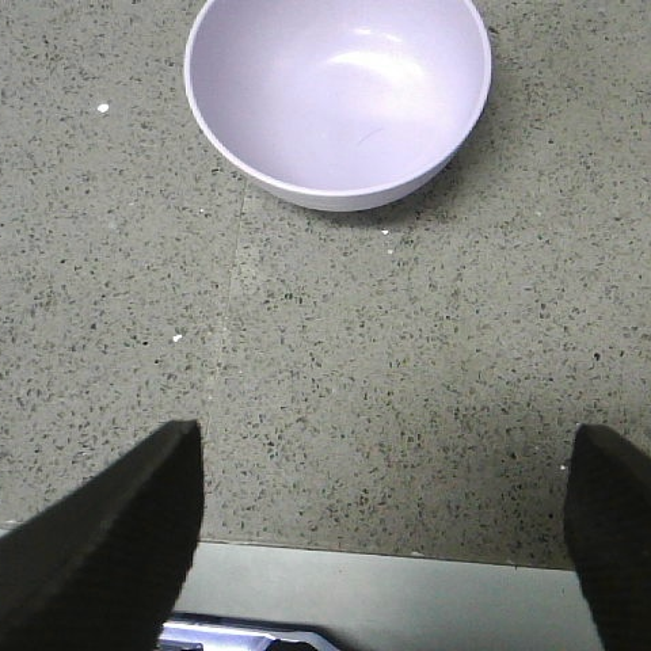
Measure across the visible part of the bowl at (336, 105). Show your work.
True span ≈ 12.3 cm
Edge pixels: (191, 105), (483, 105)
Span in the image = 483 - 191 = 292 px
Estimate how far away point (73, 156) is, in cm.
34.4
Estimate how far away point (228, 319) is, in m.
0.31
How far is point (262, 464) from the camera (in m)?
0.29
